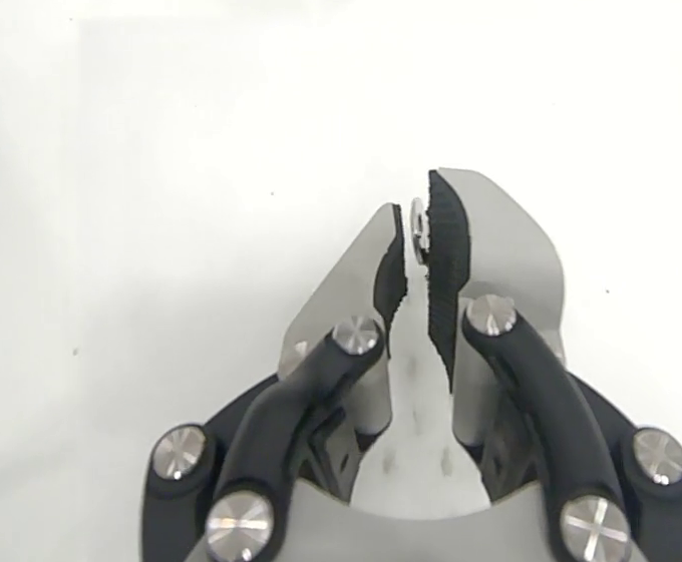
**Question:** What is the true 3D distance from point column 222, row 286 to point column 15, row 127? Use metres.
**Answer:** roughly 0.083 metres

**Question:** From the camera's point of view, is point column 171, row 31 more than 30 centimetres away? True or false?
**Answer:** False.

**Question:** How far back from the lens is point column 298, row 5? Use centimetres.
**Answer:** Approximately 15.9 centimetres.

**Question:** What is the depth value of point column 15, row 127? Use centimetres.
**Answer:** About 15.2 centimetres.

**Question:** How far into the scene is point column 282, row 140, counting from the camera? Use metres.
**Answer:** About 0.155 metres from the camera.

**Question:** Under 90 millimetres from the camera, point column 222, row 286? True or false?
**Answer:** False.

